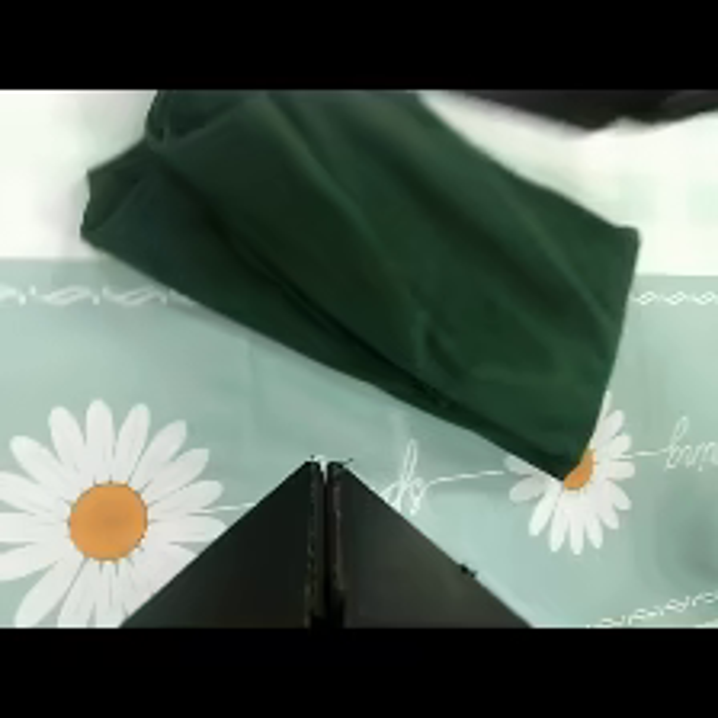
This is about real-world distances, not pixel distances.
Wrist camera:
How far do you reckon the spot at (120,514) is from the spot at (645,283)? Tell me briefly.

About 16.4 inches apart.

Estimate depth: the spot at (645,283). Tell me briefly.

Roughly 22.7 inches.

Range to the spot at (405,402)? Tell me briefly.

18.3 inches from the camera.

